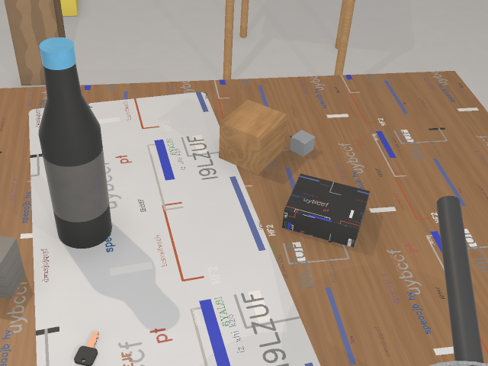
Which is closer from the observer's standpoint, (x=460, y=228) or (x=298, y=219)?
(x=460, y=228)

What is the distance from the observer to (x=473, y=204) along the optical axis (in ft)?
2.578

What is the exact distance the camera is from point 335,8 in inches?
108.96

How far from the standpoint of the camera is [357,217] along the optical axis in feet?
2.335

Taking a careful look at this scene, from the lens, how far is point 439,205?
23.62 inches

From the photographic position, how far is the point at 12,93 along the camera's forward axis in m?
0.925

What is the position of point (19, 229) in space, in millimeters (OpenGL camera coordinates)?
(-253, -53, -713)

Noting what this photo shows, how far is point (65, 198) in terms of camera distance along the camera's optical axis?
648mm

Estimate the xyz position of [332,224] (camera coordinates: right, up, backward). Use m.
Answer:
(0.099, -0.046, -0.707)

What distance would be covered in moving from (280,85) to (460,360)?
1.884 ft

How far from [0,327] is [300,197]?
347 millimetres

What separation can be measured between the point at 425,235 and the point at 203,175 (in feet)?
0.916

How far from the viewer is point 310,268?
690 millimetres

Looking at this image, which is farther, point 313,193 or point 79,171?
point 313,193

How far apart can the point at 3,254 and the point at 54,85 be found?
0.172m

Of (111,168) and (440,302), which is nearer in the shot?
(440,302)

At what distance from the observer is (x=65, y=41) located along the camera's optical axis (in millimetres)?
575
